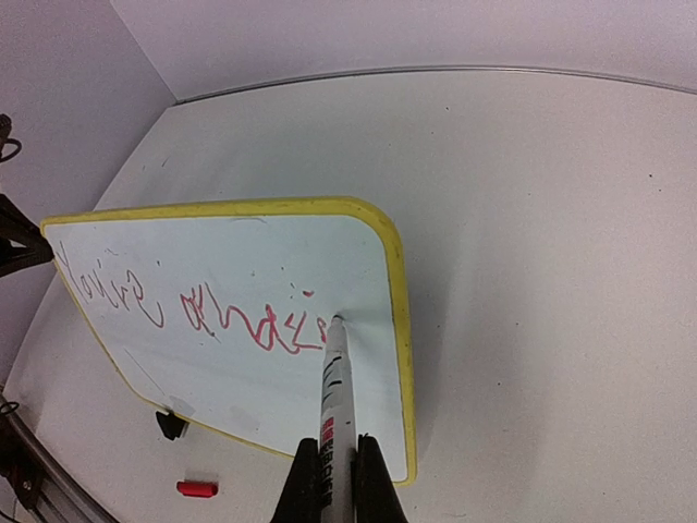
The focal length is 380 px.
Measured from the camera, the spot at pixel (503, 260) is 32.6 cm away.
In the real scene, the spot at pixel (335, 450) and the marker near (335, 403) are separated by 2.2 cm, point to point.
From the look of it, the marker near (335, 403) is 10.4 cm from the camera.
From the look of it, the spot at pixel (435, 425) is 27.1 cm from the camera.
